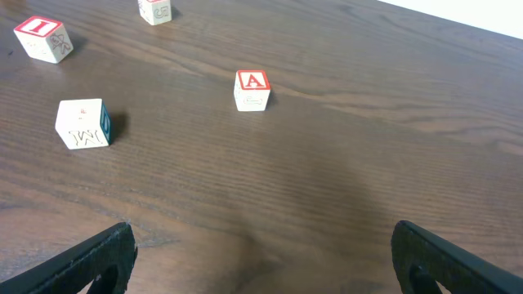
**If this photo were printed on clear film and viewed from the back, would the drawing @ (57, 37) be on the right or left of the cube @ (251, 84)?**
right

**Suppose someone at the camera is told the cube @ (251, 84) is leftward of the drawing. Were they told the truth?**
no

